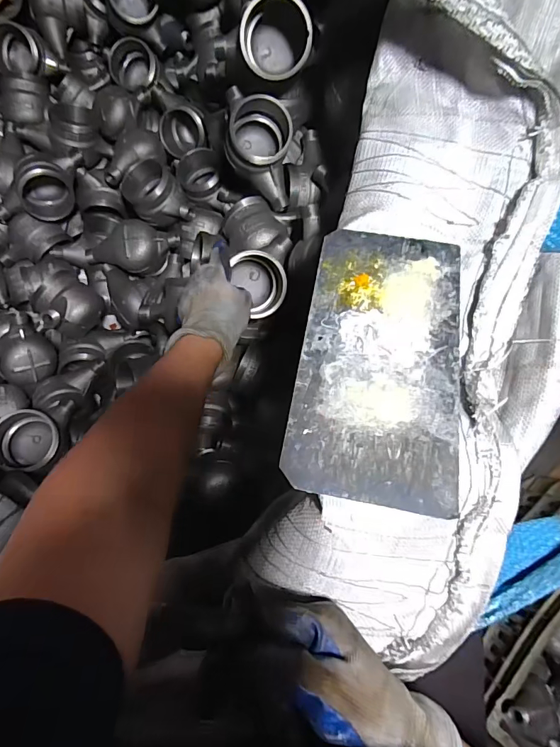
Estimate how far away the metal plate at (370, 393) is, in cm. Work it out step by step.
Edges: (370, 232), (370, 504)
Physical span: about 21.1 cm
Span in the image = 504 - 232 = 272 px
Focal length: about 420 px
Depth = focal length * physical span / span in the image = 420 * 21.1 / 272 = 32.6 cm
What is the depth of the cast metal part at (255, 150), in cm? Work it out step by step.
Edges: (279, 100), (272, 209)
Physical span: about 14.4 cm
Span in the image = sqrt((279 - 272)^2 + (209 - 100)^2) = 109 px
Depth = focal length * physical span / span in the image = 420 * 14.4 / 109 = 55.5 cm
